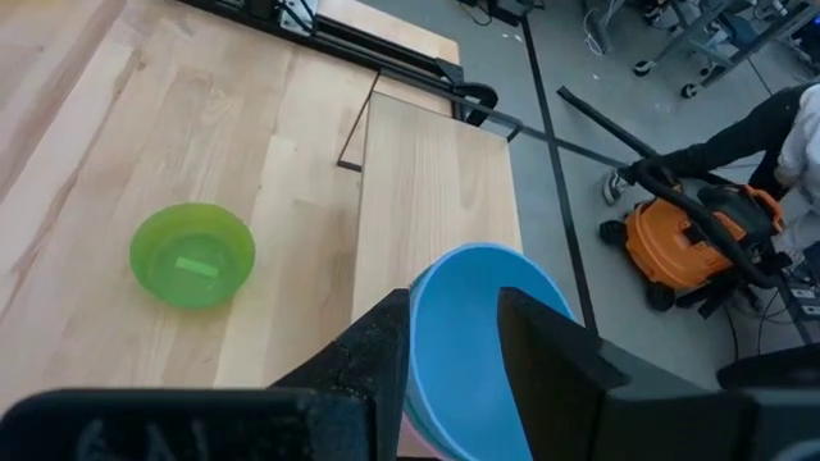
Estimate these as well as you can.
The way the blue bowl at 459,404 must go, vertically in the frame, to land at the green bowl at 192,243 is up.
Compared with the jaws, the green bowl at 192,243 is further to the left in the image.
With respect to the blue bowl at 459,404, the green bowl at 192,243 is positioned to the left in the frame.
the blue bowl at 459,404 is the destination; in depth from the camera, the green bowl at 192,243 goes closer
